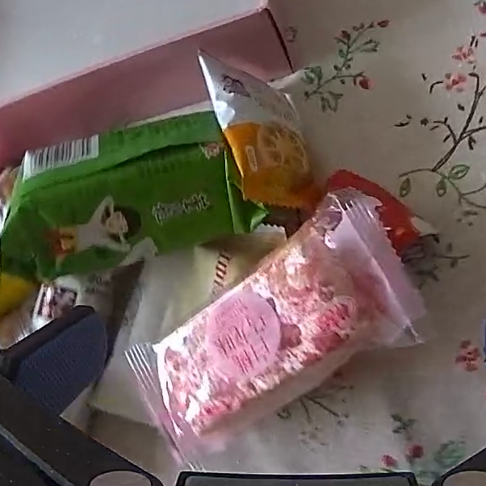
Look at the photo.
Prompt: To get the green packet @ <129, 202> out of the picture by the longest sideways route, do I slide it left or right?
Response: Right.

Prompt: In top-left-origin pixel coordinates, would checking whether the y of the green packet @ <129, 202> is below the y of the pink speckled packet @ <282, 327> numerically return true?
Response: Yes.

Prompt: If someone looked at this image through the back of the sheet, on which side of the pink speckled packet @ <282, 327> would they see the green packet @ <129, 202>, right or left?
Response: Right.

